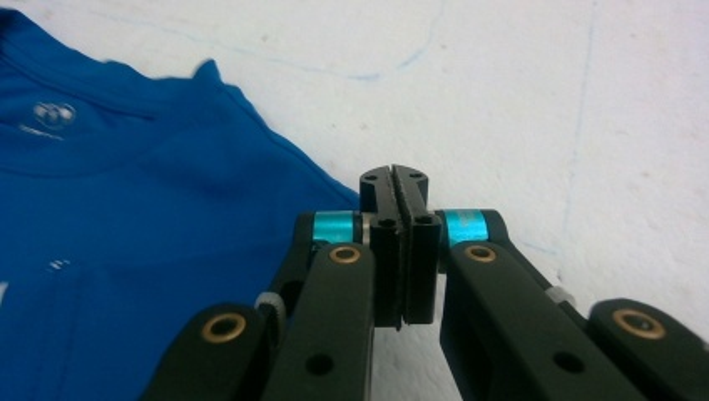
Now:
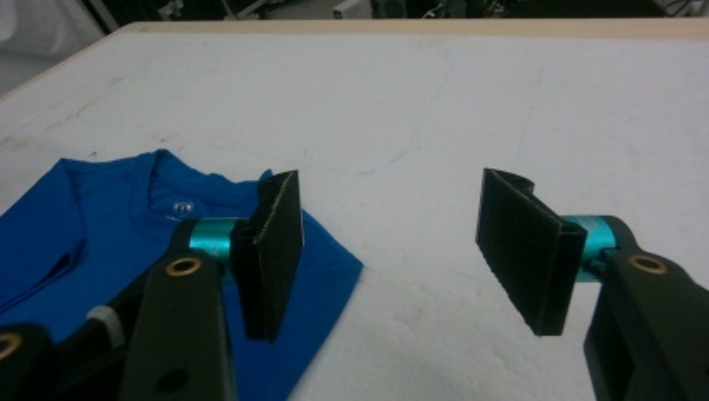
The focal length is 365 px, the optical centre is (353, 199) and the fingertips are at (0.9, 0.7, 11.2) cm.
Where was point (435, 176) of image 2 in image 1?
[470, 90]
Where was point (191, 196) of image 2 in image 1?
[69, 95]
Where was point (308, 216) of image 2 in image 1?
[285, 140]
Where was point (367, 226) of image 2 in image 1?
[375, 160]
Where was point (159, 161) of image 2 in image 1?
[5, 29]
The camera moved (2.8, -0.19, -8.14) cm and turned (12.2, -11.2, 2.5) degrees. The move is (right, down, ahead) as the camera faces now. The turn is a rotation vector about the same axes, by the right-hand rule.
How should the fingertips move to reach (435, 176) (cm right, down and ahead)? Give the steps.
Same point in image 1: (470, 90)
Lens distortion: small
With the camera's turn undone = (470, 90) rotated by (-12.2, 11.2, -2.5) degrees = (544, 159)
Shift in x = 544 - 435 = 109 px
Pixels from centre = 544 - 353 = 191 px
Depth = (focal length · move right - pixels from centre · move ahead) / shift = (365 · 2.8 - 191 · (-8.14)) / 109 = (1022 - (-1554.74)) / 109 = 2576.74 / 109 = 23.6 cm
Right of the camera = (x - centre x) · depth / focal length = (435 - 353) · 23.6 / 365 = 5.3 cm
Down from the camera = (y - centre y) · depth / focal length = (176 - 199) · 23.6 / 365 = -1.5 cm
From the fingertips = (right, down, depth) - fingertips = (5.3, -1.5, 23.6) - (0.9, 0.7, 11.2) = (4.4, -2.2, 12.4) cm
Between the fingers? no
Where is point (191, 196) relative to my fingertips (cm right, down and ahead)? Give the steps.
Same point in image 1: (69, 95)
Lens distortion: small
With the camera's turn undone = (69, 95) rotated by (-12.2, 11.2, -2.5) degrees = (174, 192)
Shift in x = 174 - 191 = -17 px
Pixels from centre = 174 - 353 = -179 px
Depth = (focal length · move right - pixels from centre · move ahead) / shift = (365 · 2.8 - (-179) · (-8.14)) / (-17) = (1022 - 1457.06) / (-17) = -435.06 / (-17) = 25.6 cm
Right of the camera = (x - centre x) · depth / focal length = (191 - 353) · 25.6 / 365 = -11.4 cm
Down from the camera = (y - centre y) · depth / focal length = (196 - 199) · 25.6 / 365 = -0.2 cm
From the fingertips = (right, down, depth) - fingertips = (-11.4, -0.2, 25.6) - (0.9, 0.7, 11.2) = (-12.3, -0.9, 14.4) cm
Between the fingers? no
